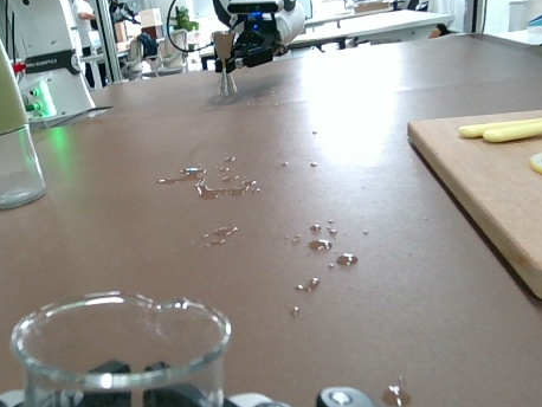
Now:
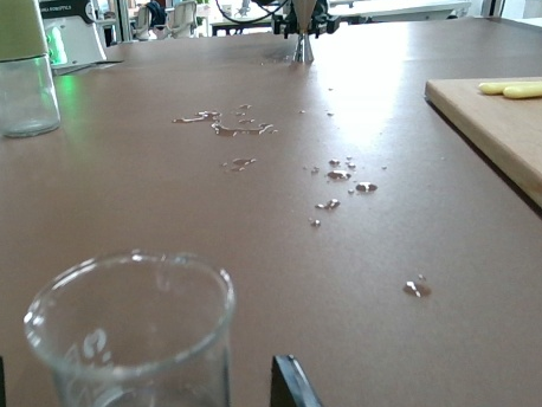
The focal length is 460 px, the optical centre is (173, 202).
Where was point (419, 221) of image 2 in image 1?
[400, 303]
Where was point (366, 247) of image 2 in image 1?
[345, 341]
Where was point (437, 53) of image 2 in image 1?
[421, 81]
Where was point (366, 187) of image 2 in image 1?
[347, 260]
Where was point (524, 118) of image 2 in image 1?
[504, 169]
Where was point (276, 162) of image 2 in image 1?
[257, 231]
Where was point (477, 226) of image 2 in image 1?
[459, 307]
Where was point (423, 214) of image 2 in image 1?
[404, 294]
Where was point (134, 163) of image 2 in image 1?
[116, 239]
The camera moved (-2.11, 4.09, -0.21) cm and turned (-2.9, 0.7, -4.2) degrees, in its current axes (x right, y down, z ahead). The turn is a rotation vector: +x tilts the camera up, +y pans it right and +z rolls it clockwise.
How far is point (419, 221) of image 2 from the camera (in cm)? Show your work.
Same point in image 1: (400, 303)
Lens distortion: small
Without the rotation = (400, 303) rotated by (2.9, -0.7, 4.2) degrees = (384, 294)
Disparity in y = 294 − 221 = 73 px
Pixels from centre = 294 − 202 = 92 px
Depth = (focal length × move down − pixels from centre × move ahead) / disparity = (460 × 4.09 − 92 × (-0.21)) / 73 = (1881.4 − (-19.32)) / 73 = 1900.72 / 73 = 26.0 cm
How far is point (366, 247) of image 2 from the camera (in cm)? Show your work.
Same point in image 1: (345, 341)
Lens distortion: small
Without the rotation = (345, 341) rotated by (2.9, -0.7, 4.2) degrees = (327, 327)
Disparity in y = 327 − 247 = 80 px
Pixels from centre = 327 − 202 = 125 px
Depth = (focal length × move down − pixels from centre × move ahead) / disparity = (460 × 4.09 − 125 × (-0.21)) / 80 = (1881.4 − (-26.25)) / 80 = 1907.65 / 80 = 23.8 cm
